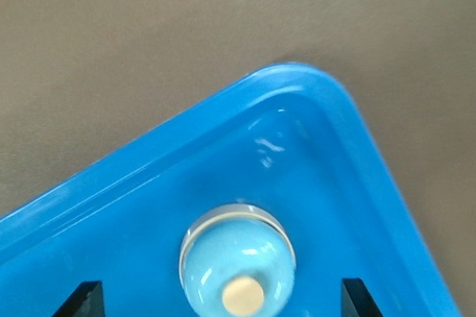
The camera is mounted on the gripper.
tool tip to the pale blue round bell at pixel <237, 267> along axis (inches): 1.1
